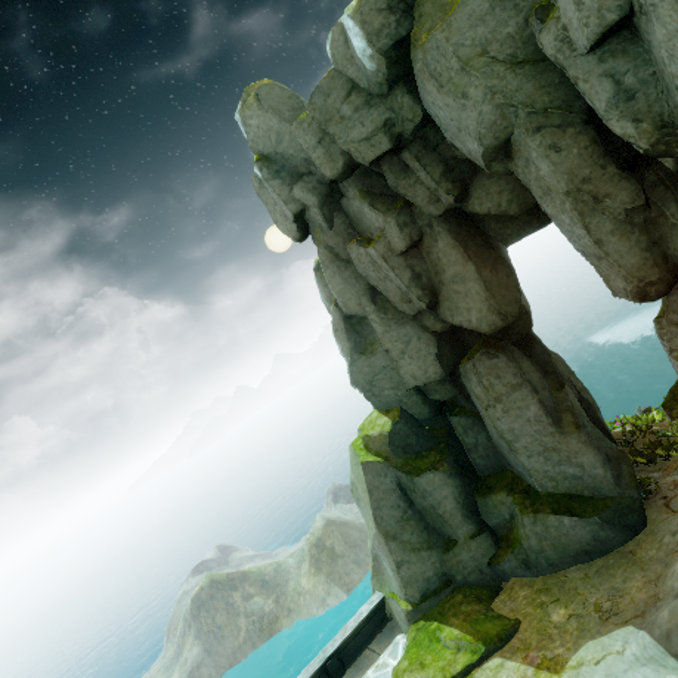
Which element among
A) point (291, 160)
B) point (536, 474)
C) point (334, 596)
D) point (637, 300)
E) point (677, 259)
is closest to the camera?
point (677, 259)

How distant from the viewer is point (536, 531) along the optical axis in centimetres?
1562

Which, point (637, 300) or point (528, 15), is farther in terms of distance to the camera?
point (637, 300)

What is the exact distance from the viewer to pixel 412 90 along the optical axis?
11.9 metres

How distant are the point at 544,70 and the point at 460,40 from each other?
1786 millimetres

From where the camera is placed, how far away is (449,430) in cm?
2008

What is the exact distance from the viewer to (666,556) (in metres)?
13.3

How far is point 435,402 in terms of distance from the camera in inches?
756

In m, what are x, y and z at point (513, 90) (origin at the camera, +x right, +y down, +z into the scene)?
(3.35, -4.83, 9.39)

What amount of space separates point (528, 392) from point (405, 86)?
32.9 feet

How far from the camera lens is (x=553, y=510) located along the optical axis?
15.4 m

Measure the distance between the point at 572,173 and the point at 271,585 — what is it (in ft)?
171

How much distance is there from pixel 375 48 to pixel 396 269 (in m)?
6.73

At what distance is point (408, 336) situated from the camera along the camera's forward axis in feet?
57.2

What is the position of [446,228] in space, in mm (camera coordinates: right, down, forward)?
(3276, -3442, 14849)

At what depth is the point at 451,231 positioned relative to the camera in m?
14.9

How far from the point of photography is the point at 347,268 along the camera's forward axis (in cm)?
1777

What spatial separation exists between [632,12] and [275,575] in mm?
54891

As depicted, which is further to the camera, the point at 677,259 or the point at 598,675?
the point at 598,675

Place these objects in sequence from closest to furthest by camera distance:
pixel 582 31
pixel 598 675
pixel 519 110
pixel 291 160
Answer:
pixel 582 31 < pixel 519 110 < pixel 598 675 < pixel 291 160

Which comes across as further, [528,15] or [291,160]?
[291,160]

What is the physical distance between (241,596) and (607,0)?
55768mm

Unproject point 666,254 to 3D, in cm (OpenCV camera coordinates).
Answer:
(657, -172, 1011)
